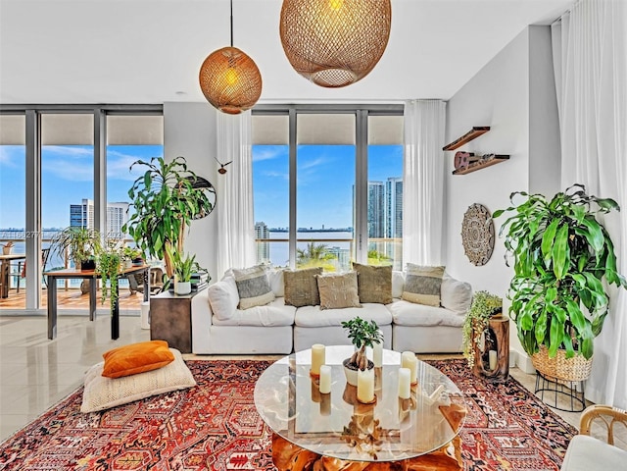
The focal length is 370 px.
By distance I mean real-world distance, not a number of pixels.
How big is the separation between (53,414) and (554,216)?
12.0 feet

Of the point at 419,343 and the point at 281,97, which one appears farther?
the point at 281,97

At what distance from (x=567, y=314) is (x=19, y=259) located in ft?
21.7

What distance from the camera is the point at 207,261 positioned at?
4.98 meters

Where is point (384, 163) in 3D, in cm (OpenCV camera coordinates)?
(99, -100, 516)

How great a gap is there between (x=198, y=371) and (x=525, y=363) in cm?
285

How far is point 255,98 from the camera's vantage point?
2324 millimetres

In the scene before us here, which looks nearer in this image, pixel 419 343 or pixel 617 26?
pixel 617 26

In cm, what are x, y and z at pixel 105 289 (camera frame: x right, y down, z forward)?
(-215, 56, 383)

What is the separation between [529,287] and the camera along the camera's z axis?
283 centimetres

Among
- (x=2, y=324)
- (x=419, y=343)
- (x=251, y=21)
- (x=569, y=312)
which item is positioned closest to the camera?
(x=569, y=312)

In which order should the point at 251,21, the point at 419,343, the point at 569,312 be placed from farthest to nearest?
the point at 419,343 → the point at 251,21 → the point at 569,312

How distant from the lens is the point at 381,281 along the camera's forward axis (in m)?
4.07

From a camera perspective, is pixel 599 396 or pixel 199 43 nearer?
pixel 599 396

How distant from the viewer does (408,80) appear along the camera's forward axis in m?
4.23

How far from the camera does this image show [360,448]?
150 cm

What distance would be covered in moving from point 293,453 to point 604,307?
2.25 m

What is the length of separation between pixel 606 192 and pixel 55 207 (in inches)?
247

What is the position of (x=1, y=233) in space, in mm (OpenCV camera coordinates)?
(-4468, -35, 5320)

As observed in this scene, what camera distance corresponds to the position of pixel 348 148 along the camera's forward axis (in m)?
5.14

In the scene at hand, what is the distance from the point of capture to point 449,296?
12.5 feet

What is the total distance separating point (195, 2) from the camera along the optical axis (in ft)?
9.15

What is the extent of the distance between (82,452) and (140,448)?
0.31 m
